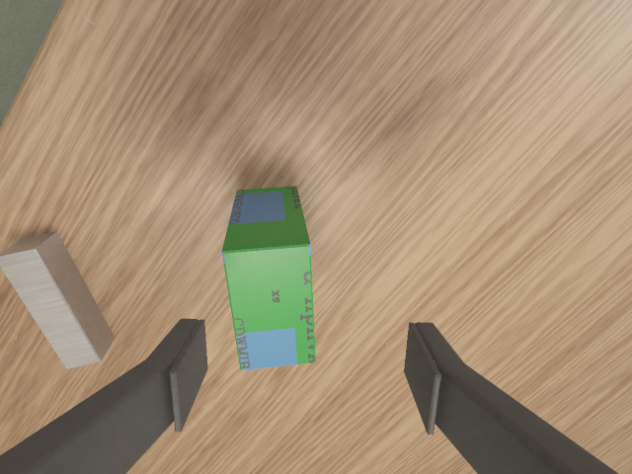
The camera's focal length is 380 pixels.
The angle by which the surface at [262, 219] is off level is 90°.
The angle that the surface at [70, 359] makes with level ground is 0°.
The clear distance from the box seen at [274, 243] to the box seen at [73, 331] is 0.10 m.
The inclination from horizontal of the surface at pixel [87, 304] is 90°.
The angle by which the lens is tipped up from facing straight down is 25°.
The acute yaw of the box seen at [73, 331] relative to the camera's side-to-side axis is 79°.
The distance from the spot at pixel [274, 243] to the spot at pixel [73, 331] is 0.16 m.
